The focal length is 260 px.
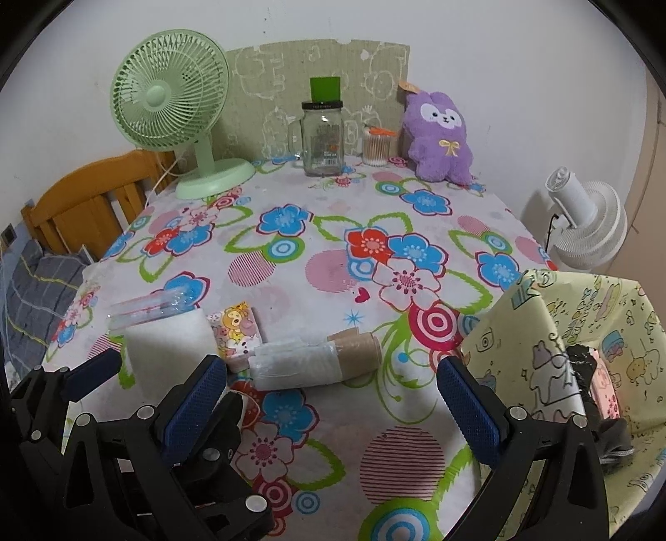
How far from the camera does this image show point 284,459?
0.444 ft

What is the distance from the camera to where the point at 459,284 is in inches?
9.46

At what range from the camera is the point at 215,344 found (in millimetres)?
149

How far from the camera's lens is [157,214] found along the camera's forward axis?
14.85 inches

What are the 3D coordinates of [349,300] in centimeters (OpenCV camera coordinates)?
(1.7, 1.4, 23.0)

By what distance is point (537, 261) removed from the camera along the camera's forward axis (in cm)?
26.9

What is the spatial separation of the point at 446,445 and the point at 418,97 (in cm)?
56.1

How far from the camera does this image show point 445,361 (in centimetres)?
10.4

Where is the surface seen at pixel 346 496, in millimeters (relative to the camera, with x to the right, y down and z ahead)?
(10, 130, 118)

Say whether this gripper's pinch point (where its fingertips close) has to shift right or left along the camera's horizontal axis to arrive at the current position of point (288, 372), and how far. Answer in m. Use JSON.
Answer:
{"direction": "left", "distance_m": 0.029}

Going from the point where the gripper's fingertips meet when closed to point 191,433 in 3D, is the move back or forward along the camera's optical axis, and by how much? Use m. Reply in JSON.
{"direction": "back", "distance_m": 0.057}

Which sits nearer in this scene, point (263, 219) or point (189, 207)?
point (263, 219)

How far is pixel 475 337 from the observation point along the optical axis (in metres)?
0.156

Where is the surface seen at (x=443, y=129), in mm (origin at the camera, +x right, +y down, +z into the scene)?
(210, -291, 380)

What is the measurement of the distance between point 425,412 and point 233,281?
8.39 inches

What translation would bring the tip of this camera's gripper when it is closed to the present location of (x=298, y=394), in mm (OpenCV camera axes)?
(-24, 41, 40)

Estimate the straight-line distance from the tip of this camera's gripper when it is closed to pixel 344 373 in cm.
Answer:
4.7

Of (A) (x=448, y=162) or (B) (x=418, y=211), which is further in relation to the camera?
(A) (x=448, y=162)

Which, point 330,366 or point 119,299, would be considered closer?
point 330,366

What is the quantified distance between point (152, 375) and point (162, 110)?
0.360 metres

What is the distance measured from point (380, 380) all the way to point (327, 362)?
4.3 cm

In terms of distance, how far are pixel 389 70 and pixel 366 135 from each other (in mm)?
175

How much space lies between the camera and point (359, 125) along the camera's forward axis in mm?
484

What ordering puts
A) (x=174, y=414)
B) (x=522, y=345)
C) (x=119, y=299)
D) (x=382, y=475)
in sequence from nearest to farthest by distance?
(x=174, y=414), (x=522, y=345), (x=382, y=475), (x=119, y=299)

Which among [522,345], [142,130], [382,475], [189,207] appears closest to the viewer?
[522,345]

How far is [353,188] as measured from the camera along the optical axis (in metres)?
0.397

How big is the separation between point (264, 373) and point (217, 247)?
196 millimetres
